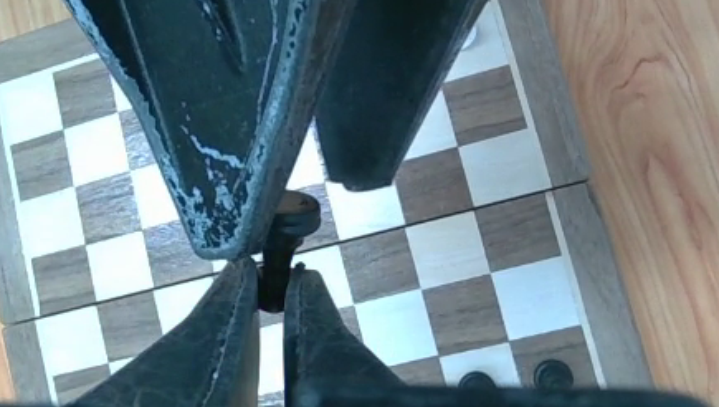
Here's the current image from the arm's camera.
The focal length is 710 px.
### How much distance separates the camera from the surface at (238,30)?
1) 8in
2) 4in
2

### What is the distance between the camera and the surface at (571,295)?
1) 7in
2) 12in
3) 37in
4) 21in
2

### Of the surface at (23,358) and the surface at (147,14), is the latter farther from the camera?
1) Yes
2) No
2

